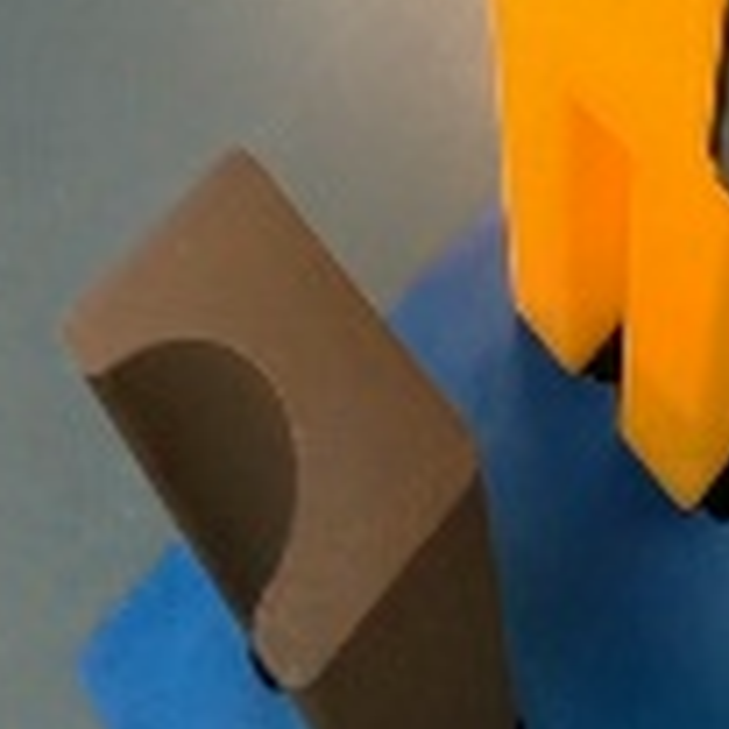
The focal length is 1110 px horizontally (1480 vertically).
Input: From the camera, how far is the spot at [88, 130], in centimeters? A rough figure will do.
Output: I'd say 34 centimeters.
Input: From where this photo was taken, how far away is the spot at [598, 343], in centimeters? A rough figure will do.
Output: Around 23 centimeters.
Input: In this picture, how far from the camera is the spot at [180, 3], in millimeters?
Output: Estimated at 356 millimeters.
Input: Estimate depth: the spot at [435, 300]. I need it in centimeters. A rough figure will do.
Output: The depth is 25 centimeters.
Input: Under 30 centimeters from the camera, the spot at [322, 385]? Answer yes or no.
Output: yes
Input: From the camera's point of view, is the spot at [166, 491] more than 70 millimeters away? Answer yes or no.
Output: yes
